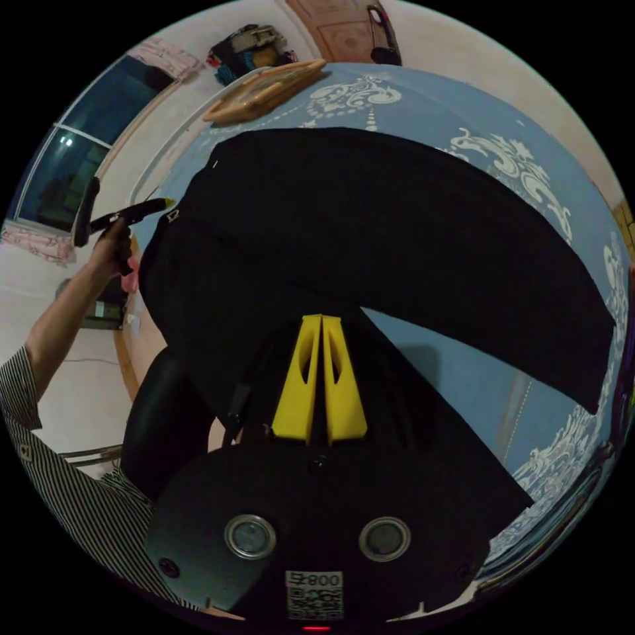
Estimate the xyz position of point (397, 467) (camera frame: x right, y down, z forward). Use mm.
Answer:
(24, 42, 42)

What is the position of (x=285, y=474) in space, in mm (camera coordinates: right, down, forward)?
(-9, 42, 42)

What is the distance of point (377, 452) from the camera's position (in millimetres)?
47

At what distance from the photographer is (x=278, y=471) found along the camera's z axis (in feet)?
0.139

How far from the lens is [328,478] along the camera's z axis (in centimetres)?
4.1

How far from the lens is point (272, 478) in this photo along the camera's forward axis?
4.1 centimetres

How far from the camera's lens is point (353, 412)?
2.57 inches

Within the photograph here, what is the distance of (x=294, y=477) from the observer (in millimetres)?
41

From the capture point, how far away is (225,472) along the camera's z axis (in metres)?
0.040

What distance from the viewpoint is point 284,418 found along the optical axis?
0.063 m

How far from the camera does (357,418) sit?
2.49 inches
